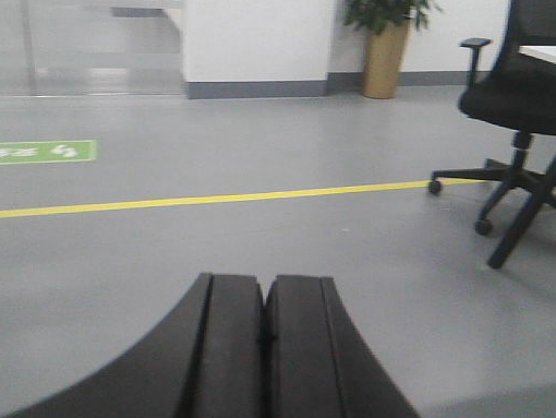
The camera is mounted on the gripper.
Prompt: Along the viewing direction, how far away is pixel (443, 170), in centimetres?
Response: ~245.0 cm

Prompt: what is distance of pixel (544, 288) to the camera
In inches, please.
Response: ~70.0 in

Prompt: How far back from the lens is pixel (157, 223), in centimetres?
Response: ~197.0 cm

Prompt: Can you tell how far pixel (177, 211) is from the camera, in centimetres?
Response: ~206.3 cm

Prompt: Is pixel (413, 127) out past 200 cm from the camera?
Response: yes

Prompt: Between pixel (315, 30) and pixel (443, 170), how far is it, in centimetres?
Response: ~155.3 cm

